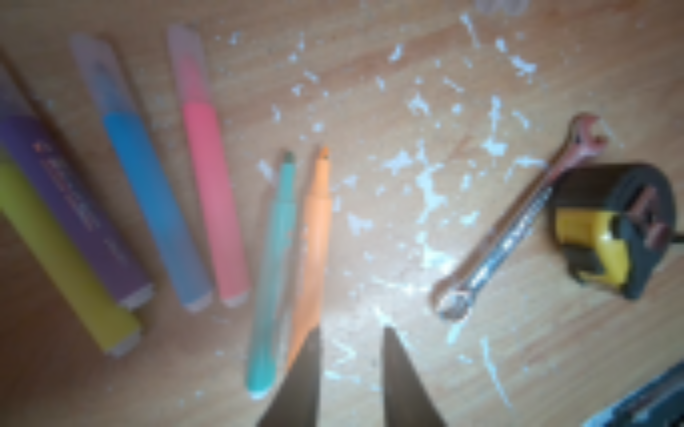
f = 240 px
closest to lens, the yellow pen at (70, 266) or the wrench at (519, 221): the yellow pen
